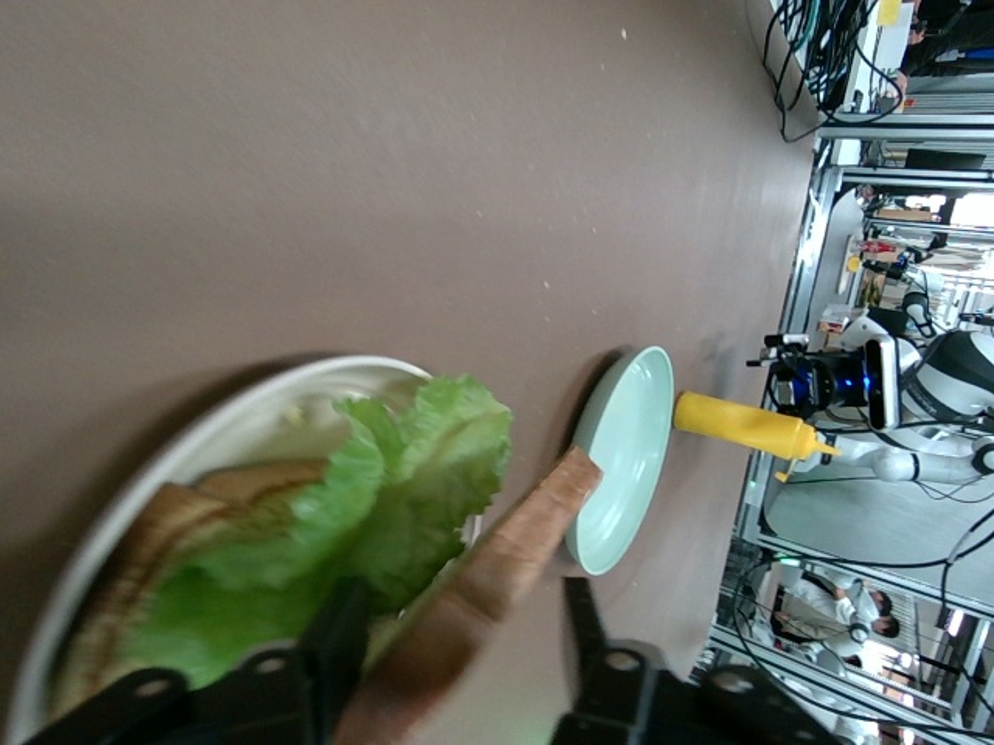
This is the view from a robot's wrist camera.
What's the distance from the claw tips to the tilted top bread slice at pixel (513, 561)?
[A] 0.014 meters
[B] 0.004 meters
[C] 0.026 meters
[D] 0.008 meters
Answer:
C
